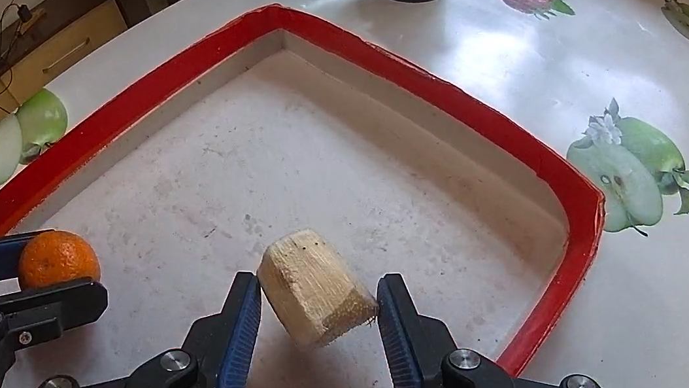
Horizontal move in the image needed to bring the orange at (56, 256) to the tray at (281, 123): right.
In image terms, the vertical direction the beige block at (314, 292) must move to reach the fruit at (42, 115) is up.
Since the fruit at (42, 115) won't move, the beige block at (314, 292) must go to the left in the image to meet it.
toward the fruit at (42, 115), the camera-relative depth direction for the orange at (56, 256): farther
Sliding the fruit at (42, 115) over to the orange at (56, 256) would move it in the image in this vertical direction: down.
toward the tray at (281, 123), the camera-relative depth direction for the orange at (56, 256): farther
Along the image's vertical axis, the beige block at (314, 292) is displaced from the tray at (281, 123) in this direction: down.
the beige block at (314, 292) is the destination; in depth from the camera, the fruit at (42, 115) goes closer
